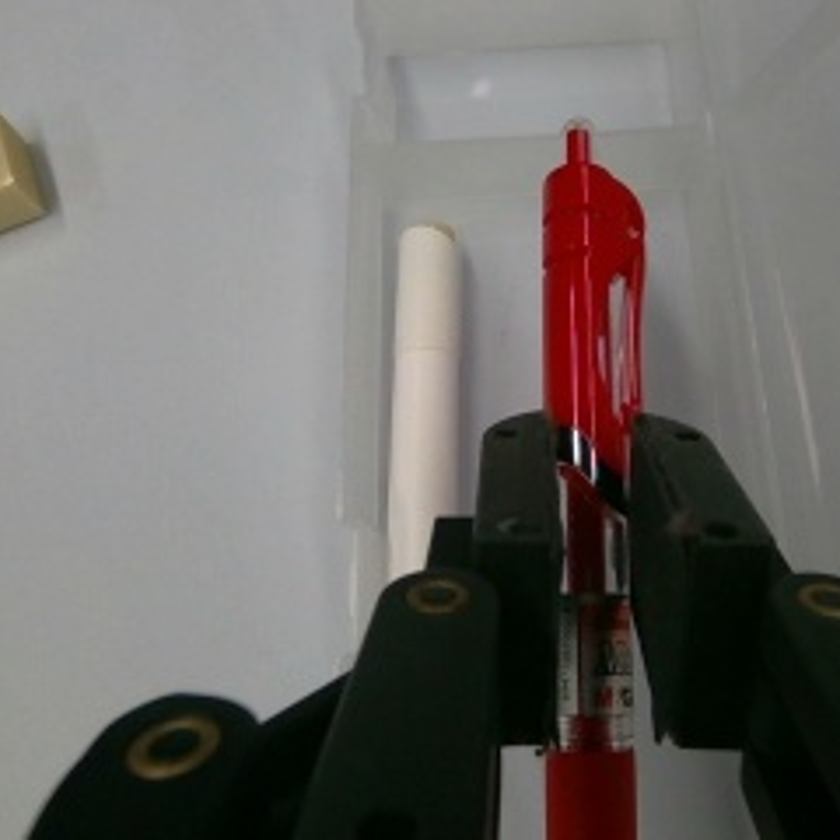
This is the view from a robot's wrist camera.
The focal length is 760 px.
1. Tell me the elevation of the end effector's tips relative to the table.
1.3 in.
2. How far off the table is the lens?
5.7 in.
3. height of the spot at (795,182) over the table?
0.0 in.
